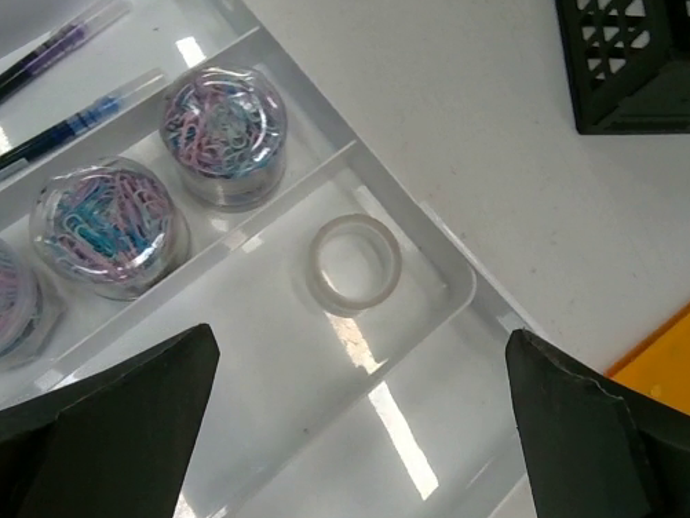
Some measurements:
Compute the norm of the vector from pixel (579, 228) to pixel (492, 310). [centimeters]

8.5

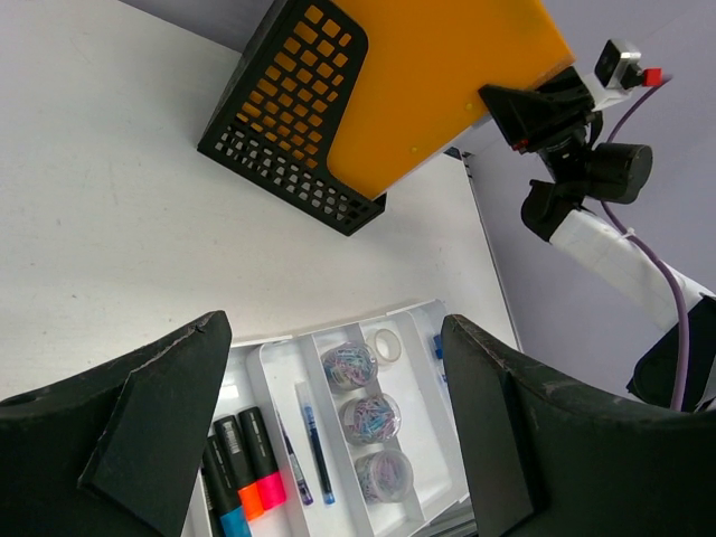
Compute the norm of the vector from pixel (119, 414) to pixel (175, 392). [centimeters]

2.5

